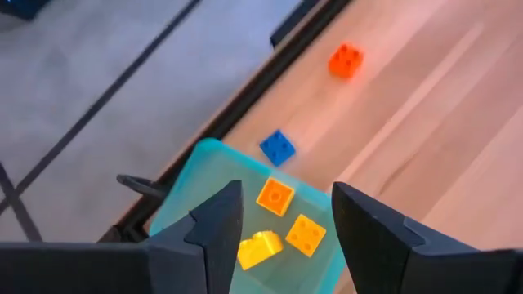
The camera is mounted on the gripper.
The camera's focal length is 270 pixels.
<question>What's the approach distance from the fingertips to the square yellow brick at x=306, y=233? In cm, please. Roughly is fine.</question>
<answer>The square yellow brick at x=306, y=233 is 13 centimetres ahead.</answer>
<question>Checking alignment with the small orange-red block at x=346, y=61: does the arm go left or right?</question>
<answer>Right, judging by the image.</answer>
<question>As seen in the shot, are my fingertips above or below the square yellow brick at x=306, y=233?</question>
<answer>The fingertips appear above the square yellow brick at x=306, y=233 in the shot.</answer>
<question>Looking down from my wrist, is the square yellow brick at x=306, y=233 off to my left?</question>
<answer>no</answer>
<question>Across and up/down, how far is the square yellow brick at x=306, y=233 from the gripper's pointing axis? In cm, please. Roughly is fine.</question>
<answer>You'd move 3 centimetres right and 12 centimetres down.</answer>
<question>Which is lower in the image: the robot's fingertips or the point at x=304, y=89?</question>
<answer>The robot's fingertips are lower in the image.</answer>
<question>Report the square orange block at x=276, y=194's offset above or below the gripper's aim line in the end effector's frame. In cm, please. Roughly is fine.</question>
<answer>Shift 9 centimetres down.</answer>
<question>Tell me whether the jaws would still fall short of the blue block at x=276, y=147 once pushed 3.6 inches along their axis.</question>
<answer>yes</answer>
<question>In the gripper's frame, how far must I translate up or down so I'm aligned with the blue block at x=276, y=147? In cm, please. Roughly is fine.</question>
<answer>Shift 5 centimetres down.</answer>
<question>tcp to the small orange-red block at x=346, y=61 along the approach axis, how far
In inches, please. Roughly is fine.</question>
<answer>It's 10 inches.</answer>
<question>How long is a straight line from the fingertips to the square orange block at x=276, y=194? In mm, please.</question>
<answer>About 188 millimetres straight-line.</answer>
